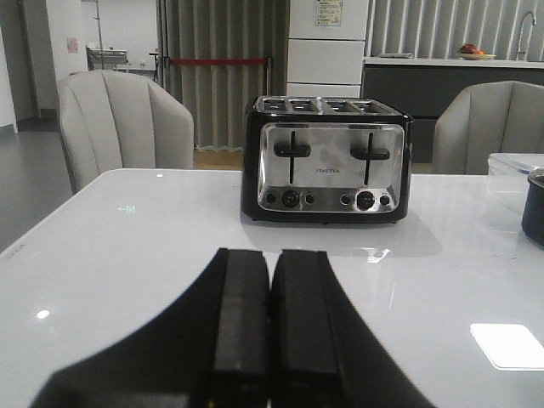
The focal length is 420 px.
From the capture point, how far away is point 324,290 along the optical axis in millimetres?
96

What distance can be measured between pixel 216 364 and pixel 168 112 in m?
1.652

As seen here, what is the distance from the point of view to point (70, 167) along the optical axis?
4.641ft

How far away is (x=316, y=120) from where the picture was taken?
1.987 ft

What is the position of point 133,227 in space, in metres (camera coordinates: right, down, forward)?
(-0.212, 0.064, 0.635)

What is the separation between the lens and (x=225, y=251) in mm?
117

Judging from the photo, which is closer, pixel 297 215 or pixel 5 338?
pixel 5 338

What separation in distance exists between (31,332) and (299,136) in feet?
1.323

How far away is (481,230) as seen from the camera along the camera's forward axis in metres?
0.651

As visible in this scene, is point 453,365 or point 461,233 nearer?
point 453,365

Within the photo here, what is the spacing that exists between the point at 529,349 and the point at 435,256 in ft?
0.603

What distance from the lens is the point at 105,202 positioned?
72.6cm

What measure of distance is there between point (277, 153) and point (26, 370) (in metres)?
0.391

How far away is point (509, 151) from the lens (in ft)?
5.557

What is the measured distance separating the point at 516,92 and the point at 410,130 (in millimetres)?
1358

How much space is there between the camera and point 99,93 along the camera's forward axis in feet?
5.071

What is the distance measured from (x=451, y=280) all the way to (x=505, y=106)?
1462mm

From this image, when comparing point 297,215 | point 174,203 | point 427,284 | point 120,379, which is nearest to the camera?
point 120,379

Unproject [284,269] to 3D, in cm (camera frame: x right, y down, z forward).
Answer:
(0.3, 2.1, 10.5)

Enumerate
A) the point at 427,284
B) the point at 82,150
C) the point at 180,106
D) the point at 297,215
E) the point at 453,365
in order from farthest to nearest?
the point at 180,106, the point at 82,150, the point at 297,215, the point at 427,284, the point at 453,365

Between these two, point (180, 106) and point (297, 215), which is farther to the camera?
point (180, 106)

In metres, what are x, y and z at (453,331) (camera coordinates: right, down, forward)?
(0.181, 0.146, 0.420)

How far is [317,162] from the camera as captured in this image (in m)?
0.626
